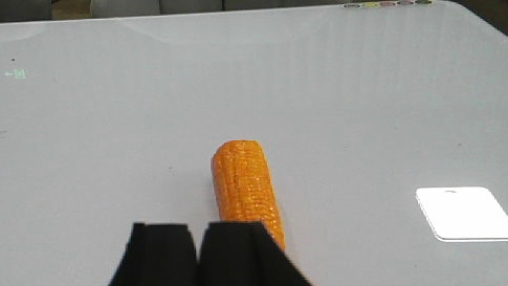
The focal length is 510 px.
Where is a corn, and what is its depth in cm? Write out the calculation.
Pixel: (241, 176)
Endpoints: (217, 204), (273, 191)
Size in the image = sqrt((273 - 217)^2 + (204 - 191)^2) = 57 px
Real size: about 3.9 cm
Distance = focal length * real size / size in the image = 510 * 3.9 / 57 = 34.9 cm
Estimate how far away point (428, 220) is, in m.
0.38
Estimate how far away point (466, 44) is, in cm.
65.8
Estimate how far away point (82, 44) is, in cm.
75.1
